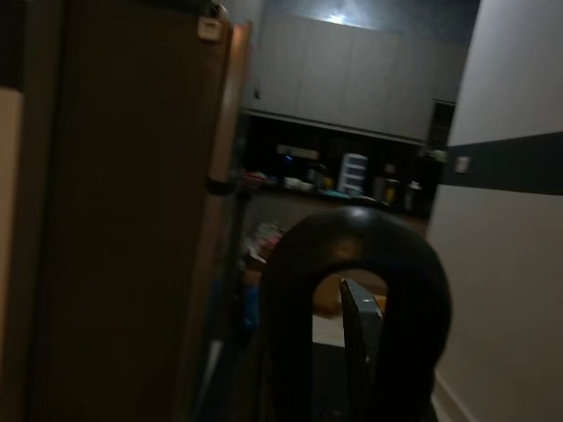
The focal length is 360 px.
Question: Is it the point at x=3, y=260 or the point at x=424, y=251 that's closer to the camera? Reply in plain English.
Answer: The point at x=424, y=251 is closer.

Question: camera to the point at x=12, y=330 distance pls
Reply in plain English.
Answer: I'd say 104.0 cm.

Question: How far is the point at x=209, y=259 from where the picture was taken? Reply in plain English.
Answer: Roughly 105.3 cm from the viewpoint.

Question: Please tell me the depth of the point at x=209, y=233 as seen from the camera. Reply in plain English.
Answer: The depth is 104.7 cm.

